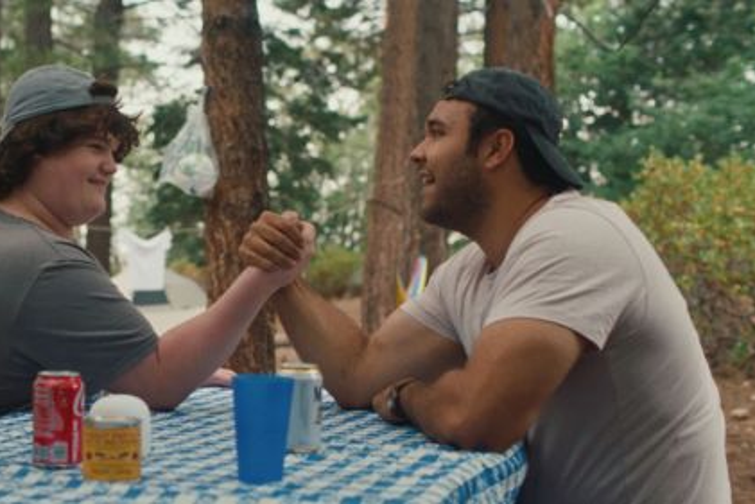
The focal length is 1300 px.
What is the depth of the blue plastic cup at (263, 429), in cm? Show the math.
Opposite edges: (263, 373), (263, 484)
True span ≈ 16.8 cm
Apparent span = 484 - 373 = 111 px
Distance = focal length * true span / apparent span = 1300 * 16.8 / 111 = 196.8 cm
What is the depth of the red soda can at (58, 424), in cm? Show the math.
Opposite edges: (58, 370), (58, 467)
True span ≈ 15.7 cm
Apparent span = 467 - 370 = 97 px
Distance = focal length * true span / apparent span = 1300 * 15.7 / 97 = 210.4 cm
